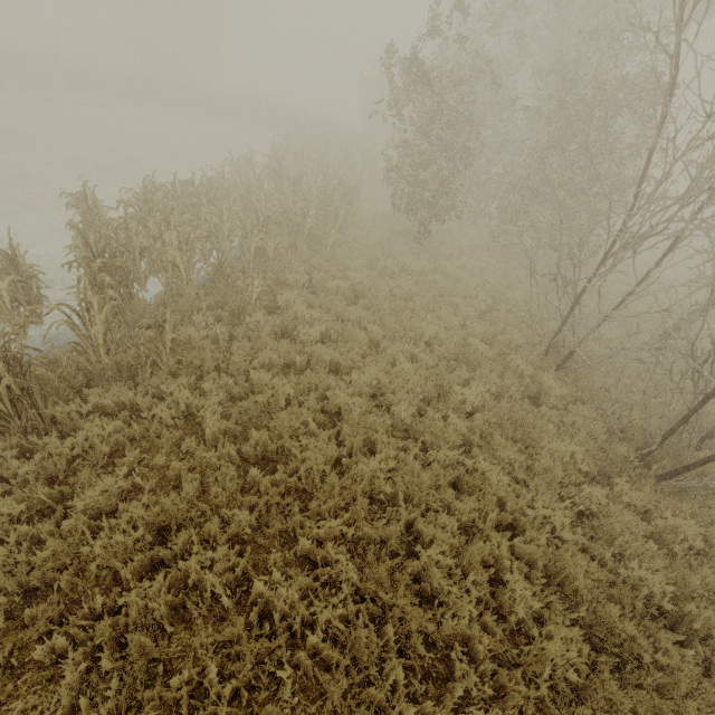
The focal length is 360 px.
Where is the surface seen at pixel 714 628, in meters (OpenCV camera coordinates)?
(4.26, 3.23, 4.27)

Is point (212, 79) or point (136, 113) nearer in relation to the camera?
point (136, 113)

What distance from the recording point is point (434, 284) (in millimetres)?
10883

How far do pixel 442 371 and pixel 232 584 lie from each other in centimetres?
510

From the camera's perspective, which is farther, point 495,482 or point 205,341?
point 205,341

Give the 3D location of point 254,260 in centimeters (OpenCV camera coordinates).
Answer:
(-278, -260, 962)

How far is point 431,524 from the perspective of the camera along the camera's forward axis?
4832 mm

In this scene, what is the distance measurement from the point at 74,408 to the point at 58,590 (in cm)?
222

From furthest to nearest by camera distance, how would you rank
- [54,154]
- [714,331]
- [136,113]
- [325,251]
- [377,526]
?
[136,113], [54,154], [714,331], [325,251], [377,526]

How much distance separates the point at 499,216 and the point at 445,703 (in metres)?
14.0

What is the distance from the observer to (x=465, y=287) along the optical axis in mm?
10688

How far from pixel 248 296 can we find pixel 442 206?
8.46 meters

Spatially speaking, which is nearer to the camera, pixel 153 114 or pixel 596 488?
pixel 596 488

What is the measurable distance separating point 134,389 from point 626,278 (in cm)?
1722

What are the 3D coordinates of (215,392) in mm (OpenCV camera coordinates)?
(-2285, 564, 5734)

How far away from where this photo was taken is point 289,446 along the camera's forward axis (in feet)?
17.1

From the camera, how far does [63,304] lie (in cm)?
483

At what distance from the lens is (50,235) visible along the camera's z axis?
10.5 meters

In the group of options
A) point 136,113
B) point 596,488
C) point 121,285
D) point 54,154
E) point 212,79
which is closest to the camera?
point 596,488

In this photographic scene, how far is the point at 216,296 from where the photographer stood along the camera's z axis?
793cm

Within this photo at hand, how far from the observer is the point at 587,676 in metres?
3.98

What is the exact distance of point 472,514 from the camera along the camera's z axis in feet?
16.0
